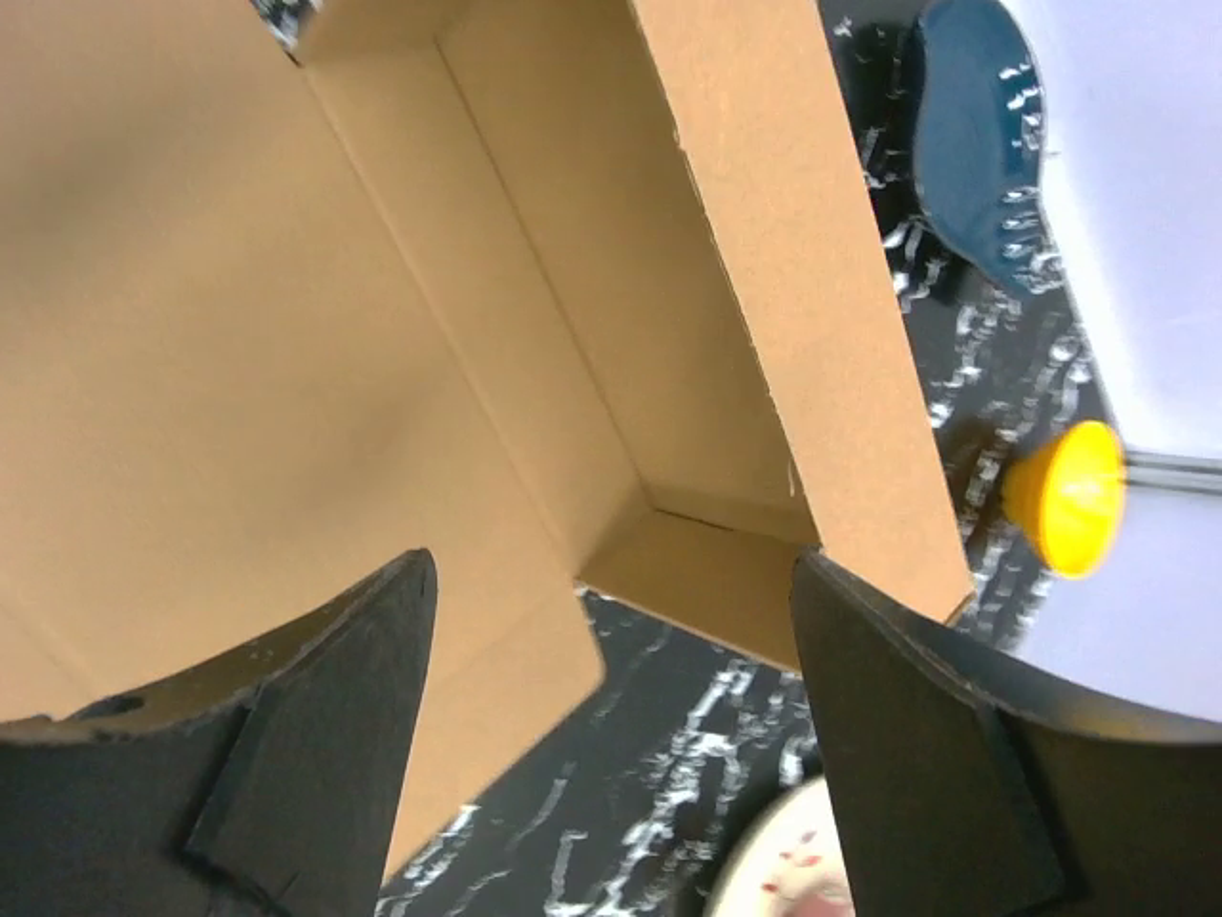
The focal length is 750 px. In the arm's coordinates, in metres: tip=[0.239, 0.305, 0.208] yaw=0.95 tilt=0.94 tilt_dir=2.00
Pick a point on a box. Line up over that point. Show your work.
Box: at (506, 285)
Where the gripper would land: (351, 479)
Offset right in the image ≈ 0.071 m
Offset up in the image ≈ 0.084 m
Image right, in the arm's axes = (cos(yaw), sin(yaw)) = (cos(0.95), sin(0.95)) = (0.582, 0.813)
Image up, in the arm's axes = (-sin(yaw), cos(yaw)) = (-0.813, 0.582)
Move = offset right · image right + offset up · image up = 0.071 · (0.582, 0.813) + 0.084 · (-0.813, 0.582) = (-0.027, 0.107) m
Goal = tip + move = (0.239, 0.305) + (-0.027, 0.107) = (0.212, 0.412) m
Length of the move = √((-0.027)² + 0.107²) = 0.110 m
Lined up before the move (within 0.02 m)? 0.110 ≥ 0.02, so no
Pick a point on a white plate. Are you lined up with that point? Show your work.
White plate: at (787, 860)
Where the gripper would land: (351, 479)
Offset right in the image ≈ 0.268 m
Offset up in the image ≈ -0.272 m
Image right, in the arm's axes = (cos(yaw), sin(yaw)) = (cos(0.95), sin(0.95)) = (0.582, 0.813)
Image up, in the arm's axes = (-sin(yaw), cos(yaw)) = (-0.813, 0.582)
Move = offset right · image right + offset up · image up = 0.268 · (0.582, 0.813) + (-0.272) · (-0.813, 0.582) = (0.377, 0.060) m
Goal = tip + move = (0.239, 0.305) + (0.377, 0.060) = (0.616, 0.365) m
Length of the move = √(0.377² + 0.060²) = 0.382 m
Lined up (within 0.02 m)? 0.382 ≥ 0.02, so no
